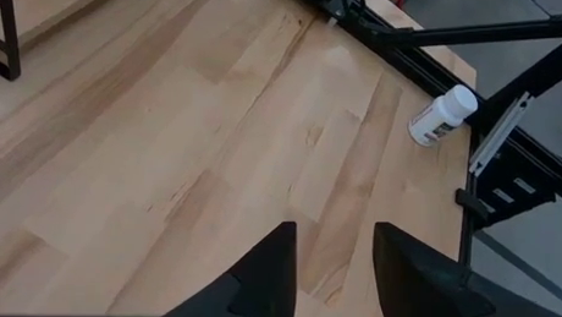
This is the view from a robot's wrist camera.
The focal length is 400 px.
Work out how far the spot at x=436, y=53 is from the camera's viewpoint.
The camera is 75 centimeters from the spot at x=436, y=53.
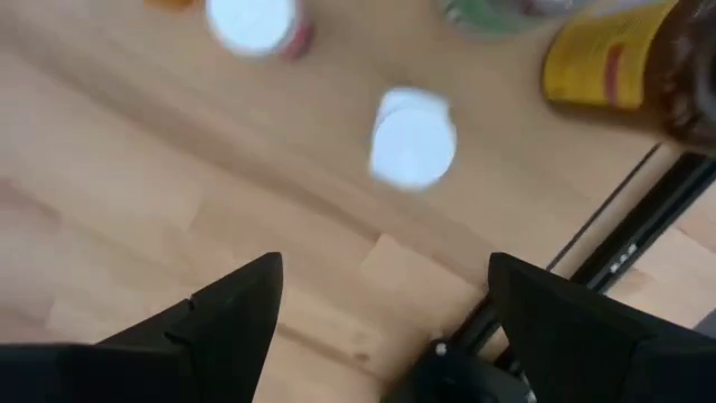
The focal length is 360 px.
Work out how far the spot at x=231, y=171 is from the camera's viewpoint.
The camera is 31 centimeters from the spot at x=231, y=171.
